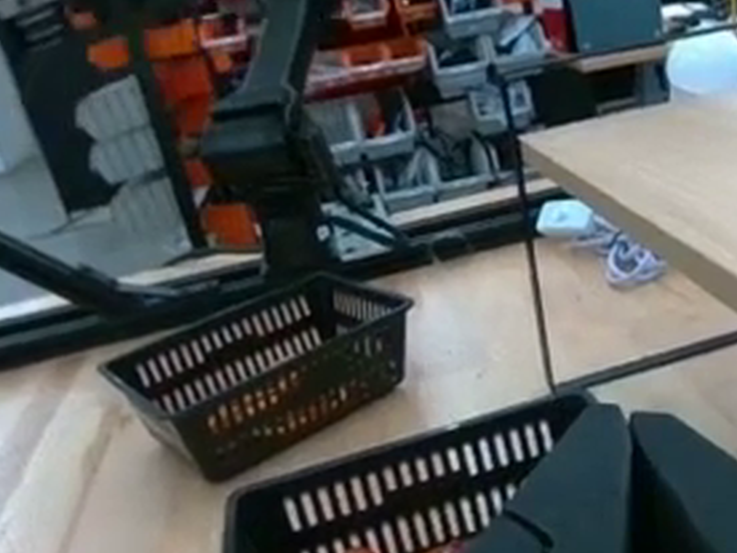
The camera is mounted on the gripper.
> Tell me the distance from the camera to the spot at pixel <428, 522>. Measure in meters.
0.36
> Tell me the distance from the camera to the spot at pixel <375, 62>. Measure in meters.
2.23
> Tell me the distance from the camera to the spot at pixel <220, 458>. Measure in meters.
0.47
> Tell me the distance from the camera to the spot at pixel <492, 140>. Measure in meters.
2.27
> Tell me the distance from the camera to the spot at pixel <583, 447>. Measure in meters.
0.09
